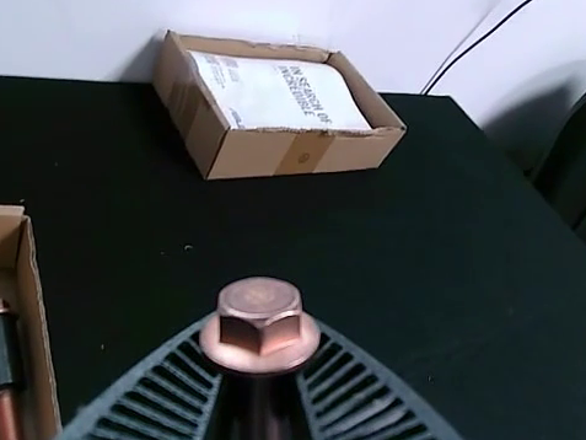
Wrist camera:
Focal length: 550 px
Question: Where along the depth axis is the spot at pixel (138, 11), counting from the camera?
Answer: approx. 42.4 cm

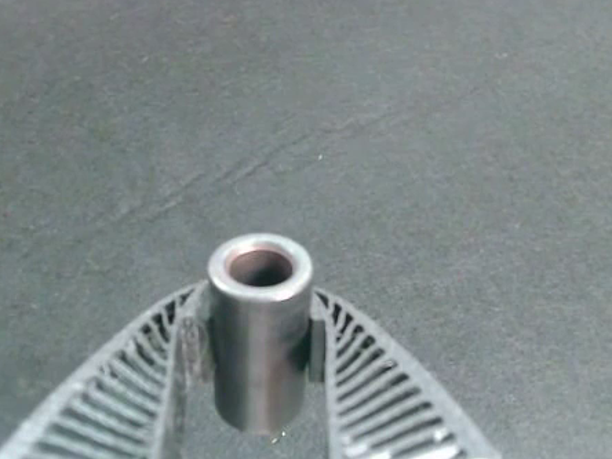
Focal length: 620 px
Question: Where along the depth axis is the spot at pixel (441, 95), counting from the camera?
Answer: approx. 33.3 cm

